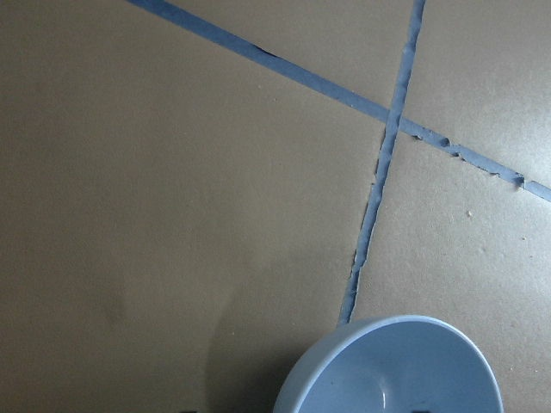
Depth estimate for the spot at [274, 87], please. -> Approximately 9.5 in.
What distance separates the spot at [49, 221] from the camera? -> Roughly 7.7 in.
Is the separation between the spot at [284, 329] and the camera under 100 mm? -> No.
